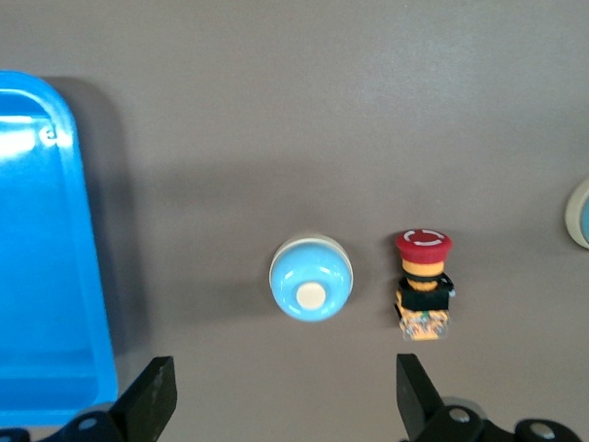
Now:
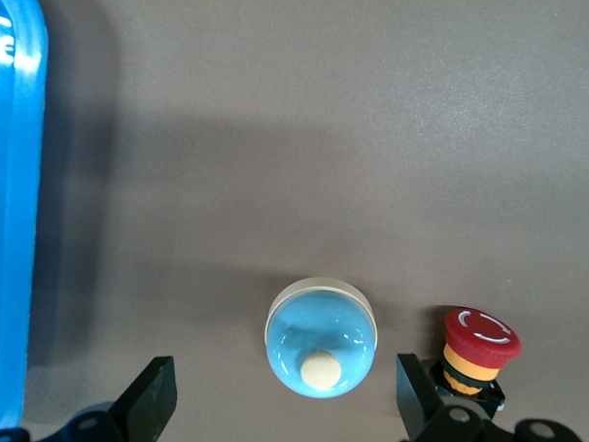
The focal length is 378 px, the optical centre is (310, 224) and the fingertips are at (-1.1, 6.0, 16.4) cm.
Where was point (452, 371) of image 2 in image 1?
[411, 277]
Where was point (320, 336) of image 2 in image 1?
[306, 273]
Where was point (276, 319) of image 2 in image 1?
[274, 270]
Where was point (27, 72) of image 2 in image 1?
[67, 145]
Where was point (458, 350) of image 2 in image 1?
[410, 258]
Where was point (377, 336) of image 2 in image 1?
[351, 266]
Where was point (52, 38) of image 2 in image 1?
[73, 119]
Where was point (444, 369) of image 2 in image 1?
[407, 279]
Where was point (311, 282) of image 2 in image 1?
[296, 240]
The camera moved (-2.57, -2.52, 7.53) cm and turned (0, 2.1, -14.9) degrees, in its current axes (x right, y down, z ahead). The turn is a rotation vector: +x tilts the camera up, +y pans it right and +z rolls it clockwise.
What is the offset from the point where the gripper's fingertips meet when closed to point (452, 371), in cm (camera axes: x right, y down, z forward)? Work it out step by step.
In image 1: (411, 277)
Lens distortion: small
Without the rotation = (411, 277) rotated by (0, -2.1, 14.9) degrees = (380, 299)
Parallax in x = 380 - 452 = -72 px
Pixels from centre = 380 - 310 = 70 px
Depth = (focal length * move right - pixels from centre * move ahead) / parallax = (378 * (-2.57) - 70 * 7.53) / (-72) = (-971.46 - 527.1) / (-72) = -1498.56 / (-72) = 20.8 cm
Right of the camera = (x - centre x) * depth / focal length = (452 - 310) * 20.8 / 378 = 7.8 cm
Down from the camera = (y - centre y) * depth / focal length = (371 - 224) * 20.8 / 378 = 8.1 cm
Offset = (right, down, depth) - fingertips = (7.8, 8.1, 20.8) - (-1.1, 6.0, 16.4) = (8.9, 2.1, 4.4) cm
Would closing now pinch that exact spot? no
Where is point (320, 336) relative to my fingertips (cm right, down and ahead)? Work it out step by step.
In image 1: (306, 273)
Lens distortion: small
Without the rotation = (306, 273) rotated by (0, -2.1, 14.9) degrees = (280, 269)
Parallax in y = 269 - 336 = -67 px
Pixels from centre = 269 - 224 = 45 px
Depth = (focal length * move down - pixels from centre * move ahead) / parallax = (378 * (-2.52) - 45 * 7.53) / (-67) = (-952.56 - 338.85) / (-67) = -1291.41 / (-67) = 19.3 cm
Right of the camera = (x - centre x) * depth / focal length = (320 - 310) * 19.3 / 378 = 0.5 cm
Down from the camera = (y - centre y) * depth / focal length = (336 - 224) * 19.3 / 378 = 5.7 cm
Offset = (right, down, depth) - fingertips = (0.5, 5.7, 19.3) - (-1.1, 6.0, 16.4) = (1.6, -0.3, 2.9) cm
Would closing now pinch that exact spot? no
